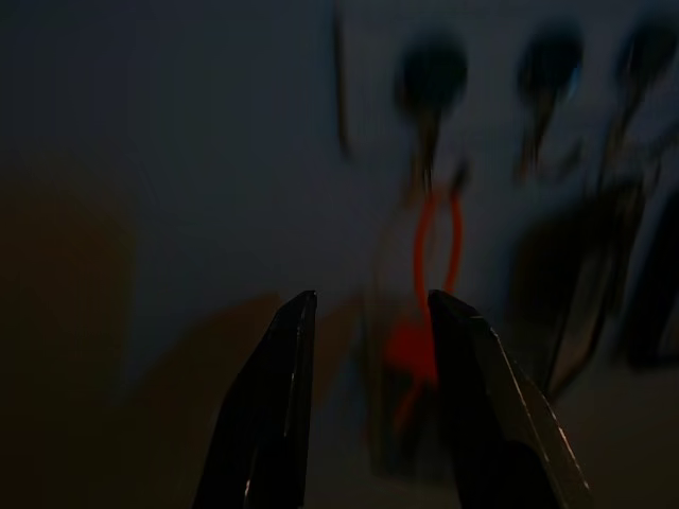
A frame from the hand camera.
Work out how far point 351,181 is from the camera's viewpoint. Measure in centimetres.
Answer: about 13.3 cm
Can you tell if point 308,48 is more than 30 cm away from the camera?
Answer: no
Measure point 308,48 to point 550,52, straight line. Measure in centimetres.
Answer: about 7.5 cm
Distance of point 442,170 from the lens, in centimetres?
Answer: about 13.7 cm
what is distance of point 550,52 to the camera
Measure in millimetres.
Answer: about 130 mm
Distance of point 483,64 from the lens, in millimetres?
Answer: about 127 mm
